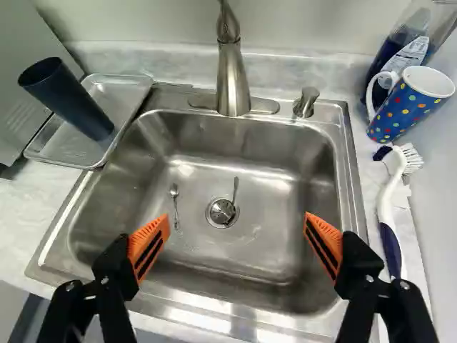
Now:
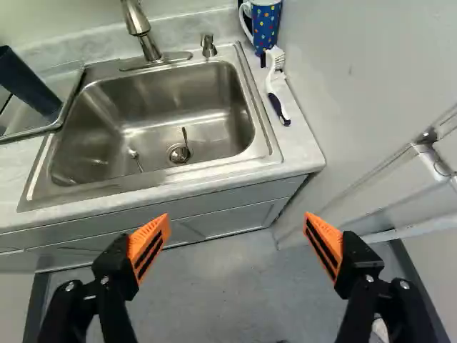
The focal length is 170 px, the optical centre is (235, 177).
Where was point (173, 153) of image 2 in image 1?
[215, 205]
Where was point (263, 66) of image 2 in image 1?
[377, 158]
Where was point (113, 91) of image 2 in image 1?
[173, 123]
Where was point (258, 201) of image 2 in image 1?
hidden
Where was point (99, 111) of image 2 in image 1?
[152, 140]
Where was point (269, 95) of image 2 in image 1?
[382, 226]
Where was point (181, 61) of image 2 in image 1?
[263, 114]
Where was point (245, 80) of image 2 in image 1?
[345, 174]
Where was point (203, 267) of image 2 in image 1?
hidden
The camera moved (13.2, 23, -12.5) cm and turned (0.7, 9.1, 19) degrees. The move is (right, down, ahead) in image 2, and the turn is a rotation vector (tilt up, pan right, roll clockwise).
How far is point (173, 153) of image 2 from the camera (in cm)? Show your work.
Same point in image 1: (215, 205)
Lens distortion: small
Without the rotation = (215, 205) rotated by (-0.7, -9.1, -19) degrees = (198, 218)
Shift in y = 218 - 153 = 65 px
Pixels from centre = 218 - 177 = 41 px
Depth = (focal length · move down - pixels from centre · move ahead) / shift = (170 · 23 - 41 · (-12.5)) / 65 = (3910 - (-512.5)) / 65 = 4422.5 / 65 = 68.0 cm
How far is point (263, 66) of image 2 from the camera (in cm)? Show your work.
Same point in image 1: (377, 158)
Lens distortion: small
Without the rotation = (377, 158) rotated by (-0.7, -9.1, -19) degrees = (325, 126)
Shift in x = 325 - 263 = 62 px
Pixels from centre = 325 - 235 = 90 px
Depth = (focal length · move right - pixels from centre · move ahead) / shift = (170 · 13.2 - 90 · (-12.5)) / 62 = (2244 - (-1125)) / 62 = 3369 / 62 = 54.3 cm
